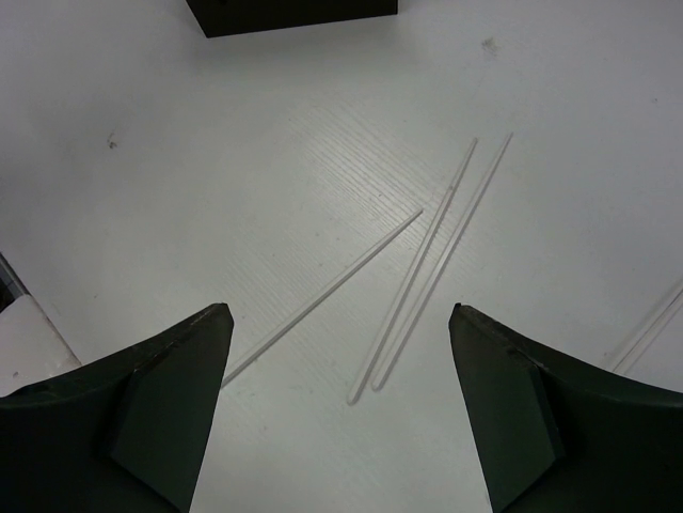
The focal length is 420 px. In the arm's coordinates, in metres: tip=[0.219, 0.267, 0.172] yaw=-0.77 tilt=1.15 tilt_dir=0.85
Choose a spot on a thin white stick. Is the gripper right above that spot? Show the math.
Thin white stick: at (374, 355)
Going straight down, the gripper lands at: (367, 350)
Error right in the picture: about 0.004 m
Error up in the picture: about -0.004 m
Picture right, in the arm's axes = (cos(yaw), sin(yaw)) = (cos(-0.77), sin(-0.77)) = (0.718, -0.696)
Picture up, in the arm's axes = (-sin(yaw), cos(yaw)) = (0.696, 0.718)
Move = error right * picture right + error up * picture up = 0.004 * (0.718, -0.696) + (-0.004) * (0.696, 0.718) = (0.000, -0.006) m
Goal = tip + move = (0.219, 0.267) + (0.000, -0.006) = (0.219, 0.261) m
Distance to move = sqrt(0.000^2 + (-0.006)^2) = 0.006 m
Lined up (within 0.02 m)? 0.006 < 0.02, so yes
